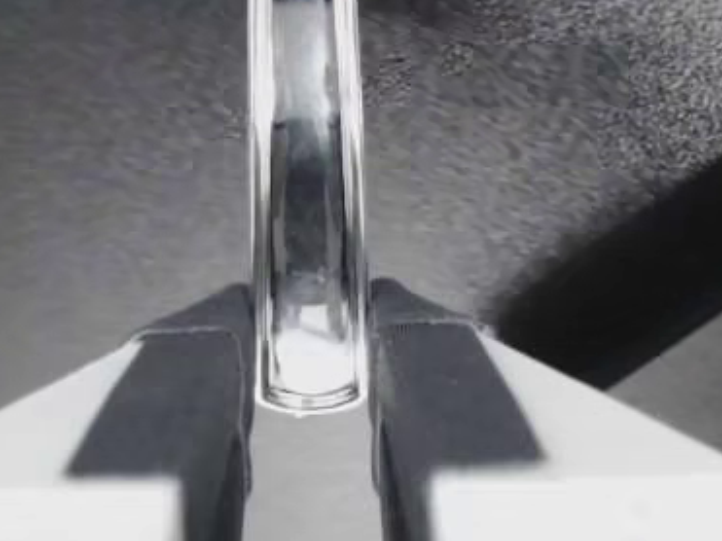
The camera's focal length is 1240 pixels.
Query: So how far is the handle at [306, 168] from point [464, 228]?
Result: 70 mm.
Query: distance from camera to point [668, 187]?
Result: 195 mm.
Query: Can you tell me which is farther away, point [388, 78] or the handle at [306, 168]?
Result: Point [388, 78].
Query: Depth to point [464, 228], please.
Result: 202 mm.
Query: I'm wondering how far point [139, 28] is from point [717, 150].
Result: 91 mm.
Query: Estimate depth: point [717, 150].
Result: 191 mm.
Query: What's the z-distance of point [563, 123] from the camera?
Result: 192 mm.
Query: distance camera point [139, 28]
Result: 192 mm.
